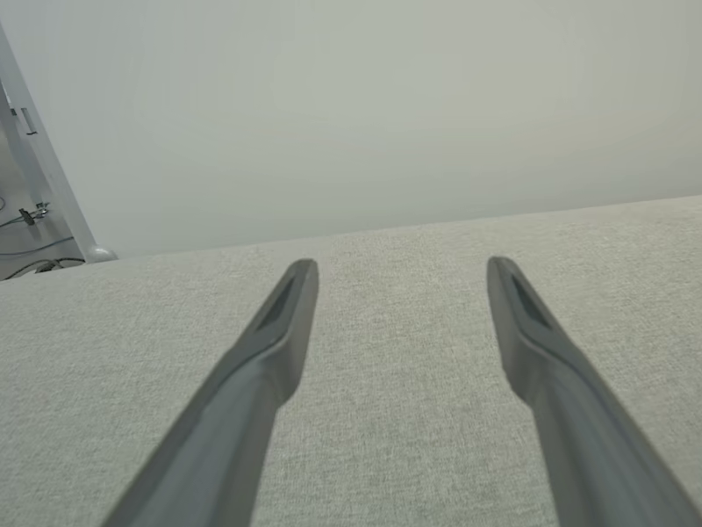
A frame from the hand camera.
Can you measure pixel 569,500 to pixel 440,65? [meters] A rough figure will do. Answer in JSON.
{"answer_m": 0.55}

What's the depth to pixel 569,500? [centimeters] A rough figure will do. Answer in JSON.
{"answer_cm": 6}

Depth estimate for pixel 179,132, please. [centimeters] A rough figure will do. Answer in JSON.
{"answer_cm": 58}

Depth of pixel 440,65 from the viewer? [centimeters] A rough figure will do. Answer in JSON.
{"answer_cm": 53}

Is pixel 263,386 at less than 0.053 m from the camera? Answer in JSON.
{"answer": false}

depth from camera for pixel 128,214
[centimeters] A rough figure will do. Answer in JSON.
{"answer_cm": 65}

